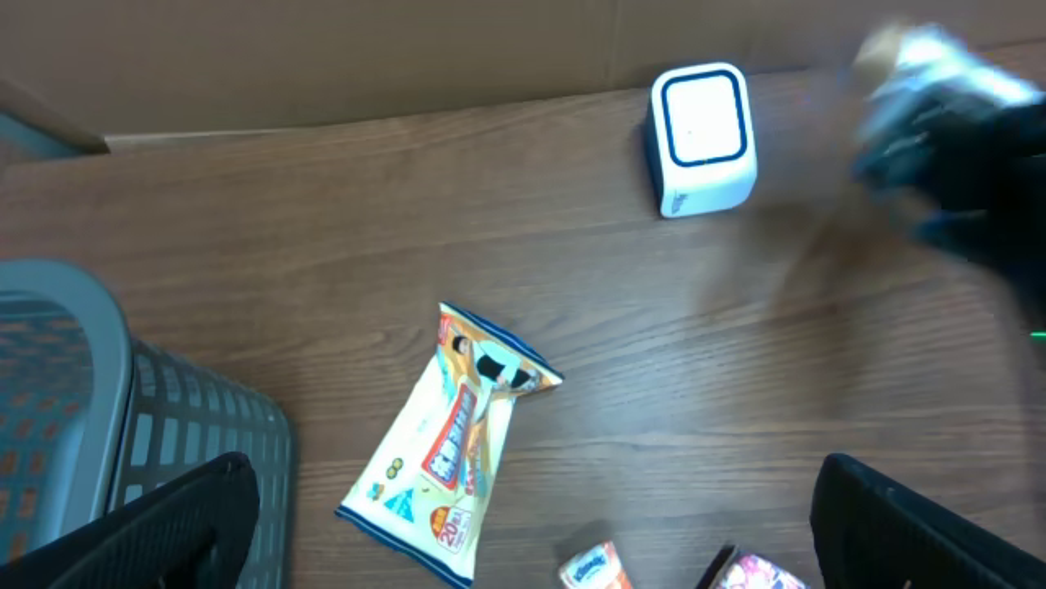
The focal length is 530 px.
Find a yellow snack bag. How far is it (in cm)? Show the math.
Pixel: (415, 501)
Opposite edges: (402, 550), (512, 334)
Apparent span = √((512 - 402)² + (550 - 334)²) = 242 px
Real span ≈ 21.0 cm
Distance = focal length × real span / apparent span = 530 × 21.0 / 242 = 46.0 cm
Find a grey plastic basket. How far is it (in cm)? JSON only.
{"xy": [118, 416], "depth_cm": 24.8}
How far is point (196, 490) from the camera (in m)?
0.080
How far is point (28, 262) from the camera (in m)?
0.275
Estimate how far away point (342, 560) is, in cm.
48.4
